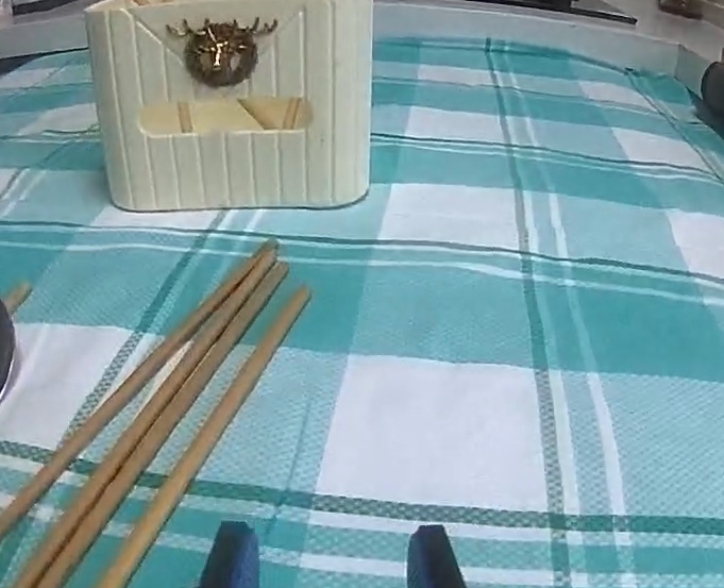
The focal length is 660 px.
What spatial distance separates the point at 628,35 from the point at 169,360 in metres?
0.708

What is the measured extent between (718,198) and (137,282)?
0.393 m

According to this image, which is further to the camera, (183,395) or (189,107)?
(189,107)

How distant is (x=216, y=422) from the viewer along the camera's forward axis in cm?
22.1

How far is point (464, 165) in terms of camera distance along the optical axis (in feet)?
1.447

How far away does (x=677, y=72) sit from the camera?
0.713 metres

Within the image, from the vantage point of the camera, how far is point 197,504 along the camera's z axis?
0.641 ft

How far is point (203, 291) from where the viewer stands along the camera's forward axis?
298 millimetres

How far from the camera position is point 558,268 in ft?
1.075

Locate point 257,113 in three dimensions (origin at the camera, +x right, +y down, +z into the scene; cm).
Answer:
(-5.5, -9.9, 34.4)

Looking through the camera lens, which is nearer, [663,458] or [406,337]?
[663,458]

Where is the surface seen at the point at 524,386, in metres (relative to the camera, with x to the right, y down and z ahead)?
(0.064, 0.035, 0.250)

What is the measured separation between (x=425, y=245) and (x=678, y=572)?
0.689 feet

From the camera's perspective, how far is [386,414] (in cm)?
23.5

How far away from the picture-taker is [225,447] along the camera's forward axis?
21.8 cm

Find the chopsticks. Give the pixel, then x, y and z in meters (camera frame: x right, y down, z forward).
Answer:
[139,441], at (-0.078, 0.051, 0.215)

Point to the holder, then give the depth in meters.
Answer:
(235, 112), 0.343 meters

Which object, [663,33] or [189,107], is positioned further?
[663,33]

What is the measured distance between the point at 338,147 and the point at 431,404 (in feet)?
0.573
